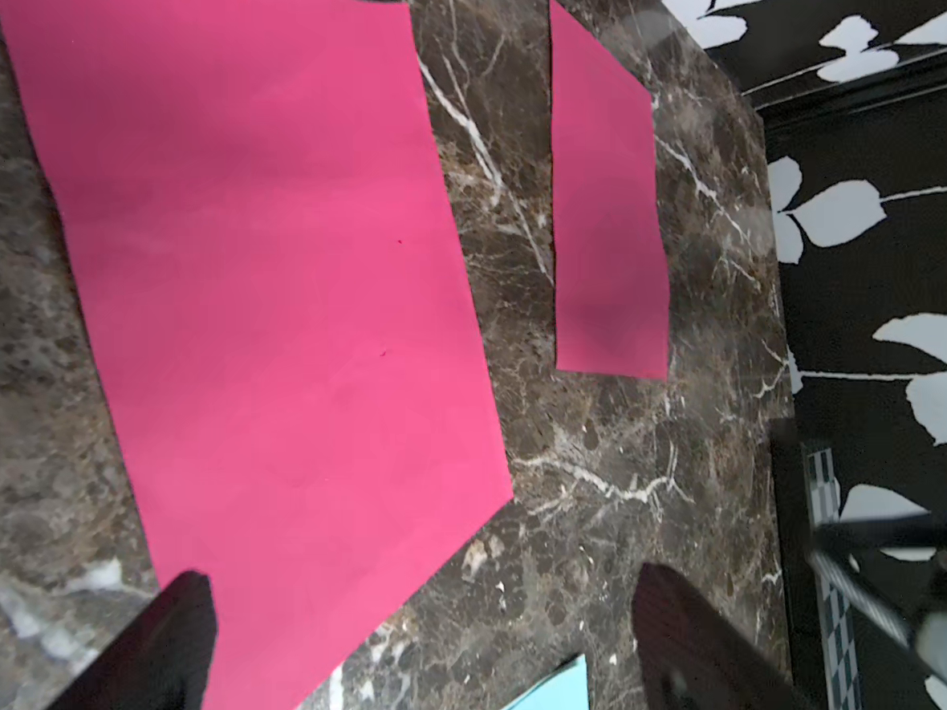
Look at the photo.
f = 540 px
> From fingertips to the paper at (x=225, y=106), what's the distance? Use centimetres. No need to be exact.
14
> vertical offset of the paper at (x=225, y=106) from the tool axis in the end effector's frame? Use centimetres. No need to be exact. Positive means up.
6
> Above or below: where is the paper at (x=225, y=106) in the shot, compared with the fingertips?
above
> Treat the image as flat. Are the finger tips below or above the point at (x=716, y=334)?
below
